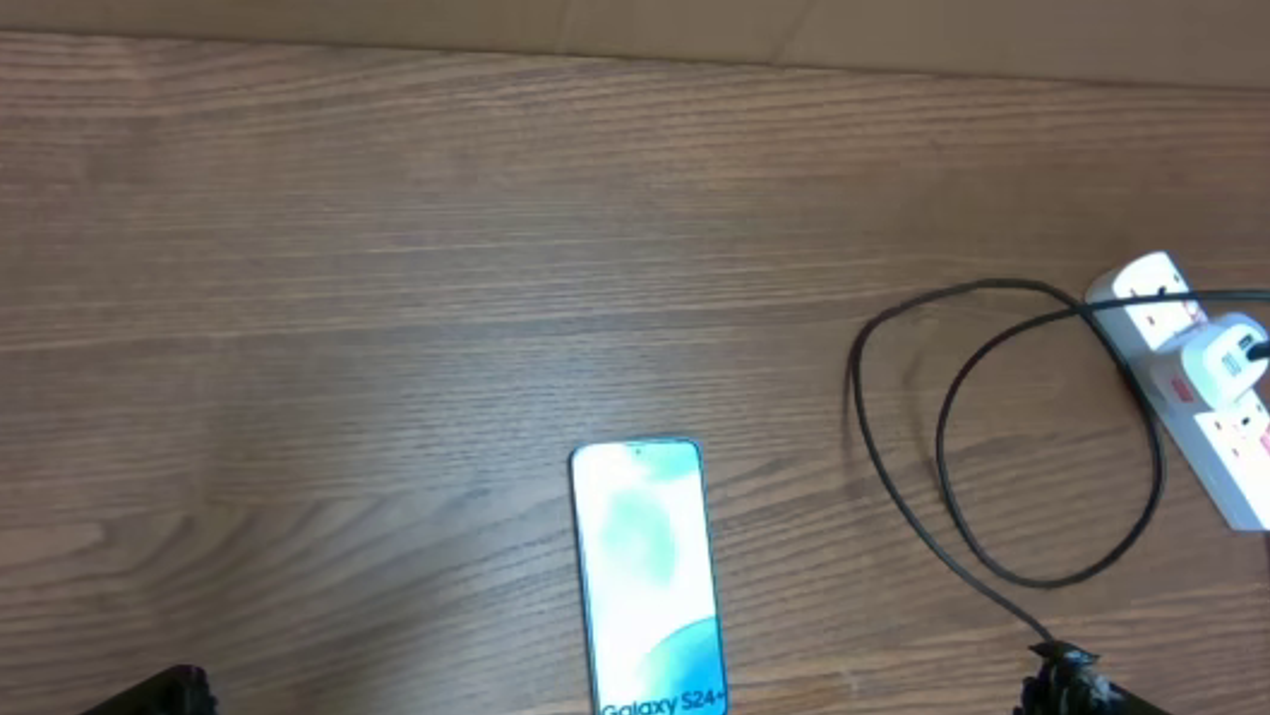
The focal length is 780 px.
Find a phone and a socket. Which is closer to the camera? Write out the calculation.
Phone: pixel (637, 478), depth: about 43.6 cm
Socket: pixel (1230, 440), depth: about 52.7 cm
Depths: 43.6 < 52.7
Answer: phone
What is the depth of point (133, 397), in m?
0.39
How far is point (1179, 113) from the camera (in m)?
0.59
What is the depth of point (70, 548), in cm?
37.0
